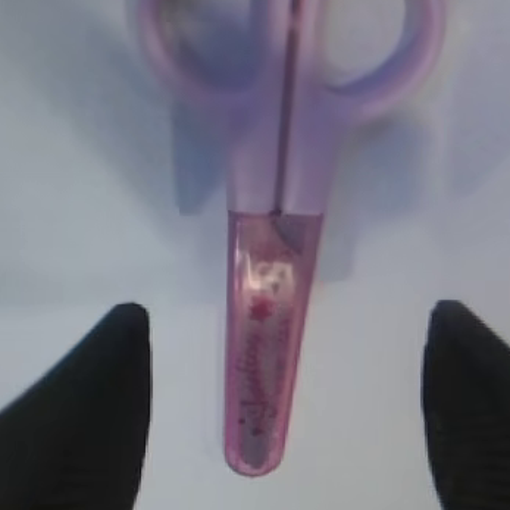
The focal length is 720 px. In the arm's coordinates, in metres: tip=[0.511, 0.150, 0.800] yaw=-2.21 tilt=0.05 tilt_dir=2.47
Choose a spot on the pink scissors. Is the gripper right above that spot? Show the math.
Pink scissors: pixel (288, 121)
Spot straight below the gripper: (288, 275)
Gap right in the picture ≈ 0.000 m
Gap up in the picture ≈ 0.034 m
Picture right, in the arm's axes = (cos(yaw), sin(yaw)) = (cos(-2.21), sin(-2.21)) = (-0.597, -0.803)
Picture up, in the arm's axes = (-sin(yaw), cos(yaw)) = (0.803, -0.597)
Move = gap right × picture right + gap up × picture up = 0.000 × (-0.597, -0.803) + 0.034 × (0.803, -0.597) = (0.027, -0.020) m
Goal = tip + move = (0.511, 0.150) + (0.027, -0.020) = (0.538, 0.130) m
Distance to move = √(0.027² + (-0.020)²) = 0.034 m
Lined up (within 0.02 m)? 0.034 ≥ 0.02, so no
